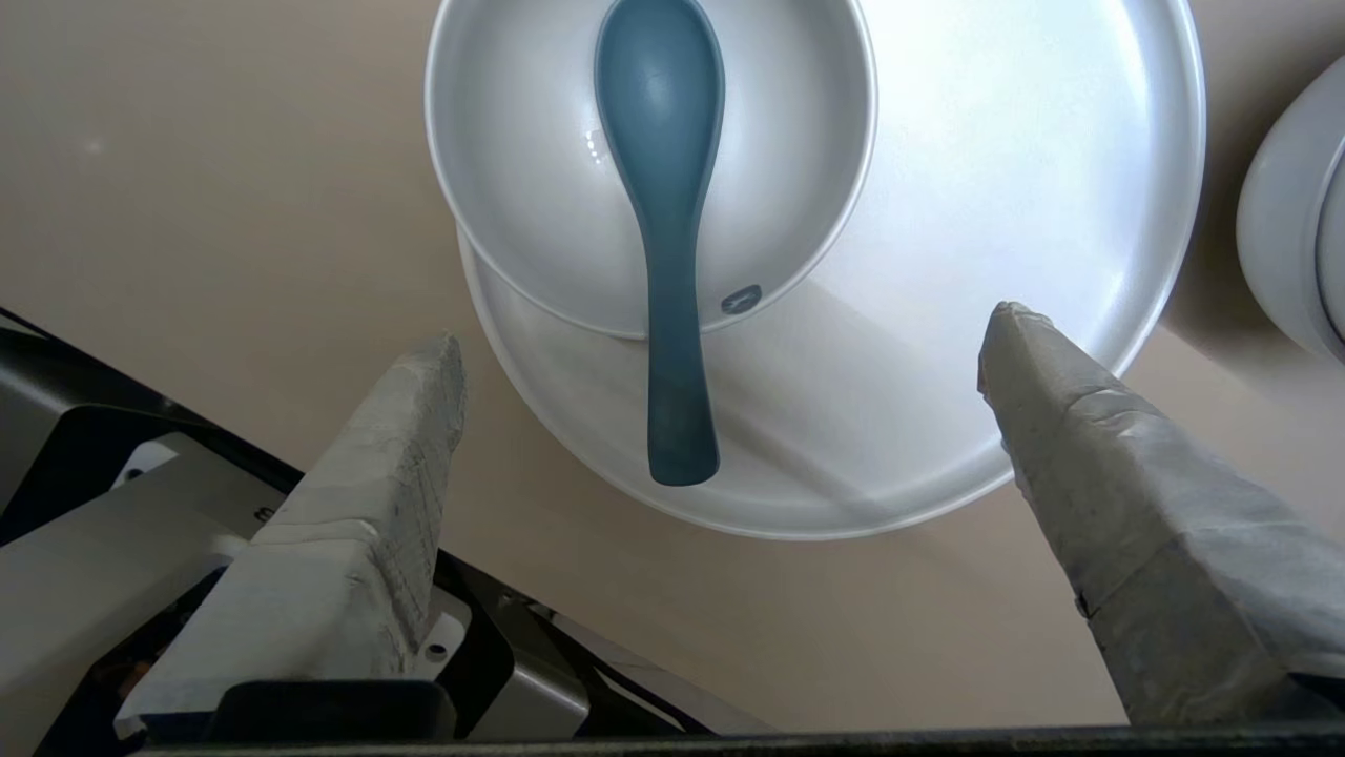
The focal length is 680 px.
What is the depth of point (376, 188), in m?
0.247
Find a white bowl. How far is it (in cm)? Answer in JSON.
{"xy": [504, 211], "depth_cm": 21.0}
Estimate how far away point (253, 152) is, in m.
0.246
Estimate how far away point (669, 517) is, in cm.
28.6
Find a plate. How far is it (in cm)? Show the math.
Position in the image: (997, 158)
Edge pixels: (569, 450), (1203, 89)
Apparent size = sqrt((1203 - 569)^2 + (450 - 89)^2) = 730 px
Physical size: about 24.3 cm
Depth = focal length * physical size / apparent size = 680 * 24.3 / 730 = 22.6 cm
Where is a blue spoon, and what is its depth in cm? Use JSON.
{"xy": [662, 211], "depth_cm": 20.8}
